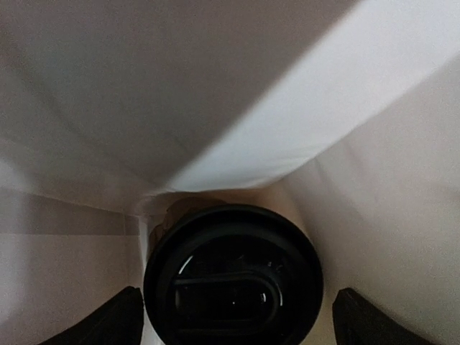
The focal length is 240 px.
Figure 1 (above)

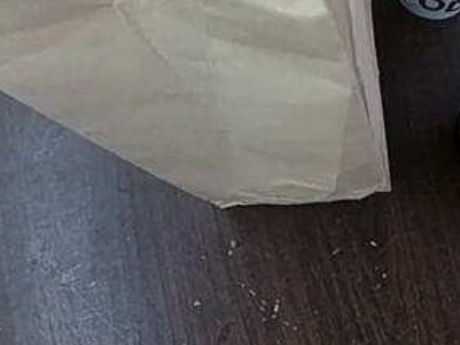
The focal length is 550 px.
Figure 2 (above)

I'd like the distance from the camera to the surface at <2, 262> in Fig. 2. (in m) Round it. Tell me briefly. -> I'd estimate 0.35 m.
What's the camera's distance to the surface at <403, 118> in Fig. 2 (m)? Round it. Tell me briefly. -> It's 0.37 m away.
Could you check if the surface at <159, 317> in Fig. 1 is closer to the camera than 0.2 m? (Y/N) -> Y
